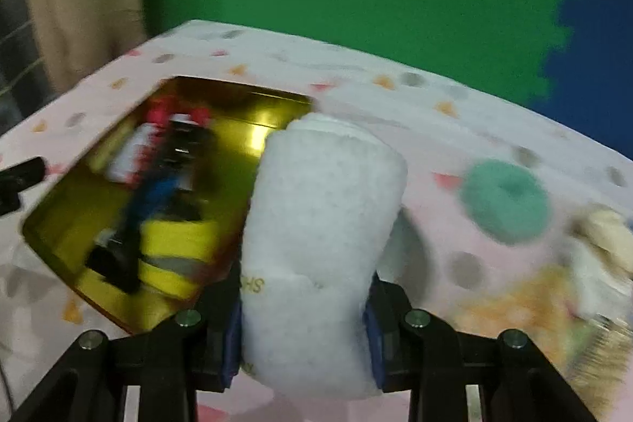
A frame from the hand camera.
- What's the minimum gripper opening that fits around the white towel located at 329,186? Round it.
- About 4 centimetres, judging by the image.
